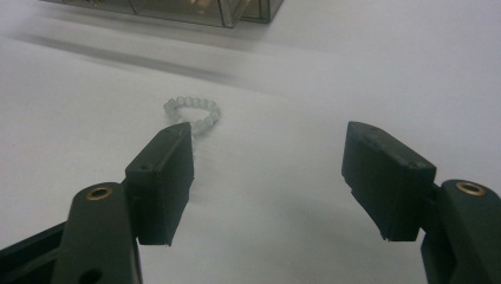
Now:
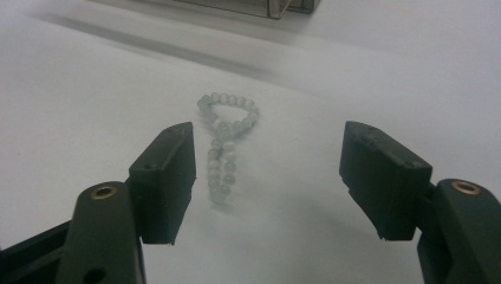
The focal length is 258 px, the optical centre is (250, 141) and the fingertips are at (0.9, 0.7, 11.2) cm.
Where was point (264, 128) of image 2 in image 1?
[226, 126]
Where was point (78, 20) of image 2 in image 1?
[53, 39]
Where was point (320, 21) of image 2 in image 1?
[277, 30]
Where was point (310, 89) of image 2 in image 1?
[268, 89]
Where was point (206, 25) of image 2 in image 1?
[172, 37]
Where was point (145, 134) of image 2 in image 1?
[117, 138]
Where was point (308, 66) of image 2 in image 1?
[267, 69]
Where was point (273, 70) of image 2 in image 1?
[234, 74]
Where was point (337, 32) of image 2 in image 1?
[292, 38]
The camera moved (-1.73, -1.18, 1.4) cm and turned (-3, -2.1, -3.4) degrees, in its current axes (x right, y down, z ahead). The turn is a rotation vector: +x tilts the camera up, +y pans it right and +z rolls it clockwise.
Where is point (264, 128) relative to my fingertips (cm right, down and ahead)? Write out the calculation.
Match in image 1: (226, 126)
Lens distortion: small
Corrected for the turn = (226, 126) rotated by (3, 2.1, 3.4) degrees = (237, 111)
Shift in x = 237 - 264 = -27 px
Pixels from centre = 237 - 250 = -13 px
Depth = (focal length * move right - pixels from centre * move ahead) / shift = (258 * (-1.73) - (-13) * 1.4) / (-27) = (-446.34 - (-18.2)) / (-27) = -428.14 / (-27) = 15.9 cm
Right of the camera = (x - centre x) * depth / focal length = (264 - 250) * 15.9 / 258 = 0.9 cm
Down from the camera = (y - centre y) * depth / focal length = (128 - 141) * 15.9 / 258 = -0.8 cm
Offset = (right, down, depth) - fingertips = (0.9, -0.8, 15.9) - (0.9, 0.7, 11.2) = (0.0, -1.5, 4.7) cm
Would closing now pinch that exact spot? no
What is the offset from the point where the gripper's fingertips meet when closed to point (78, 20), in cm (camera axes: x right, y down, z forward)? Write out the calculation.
Match in image 1: (53, 39)
Lens distortion: small
Corrected for the turn = (53, 39) rotated by (3, 2.1, 3.4) degrees = (70, 15)
Shift in x = 70 - 78 = -8 px, too small to triangulate
Depth by eye ≈ 23.1 cm
Right of the camera ≈ -15.5 cm
Down from the camera ≈ -11.0 cm
Offset = (right, down, depth) - fingertips = (-15.5, -11.0, 23.1) - (0.9, 0.7, 11.2) = (-16.4, -11.7, 11.9) cm
Would closing now pinch that exact spot? no
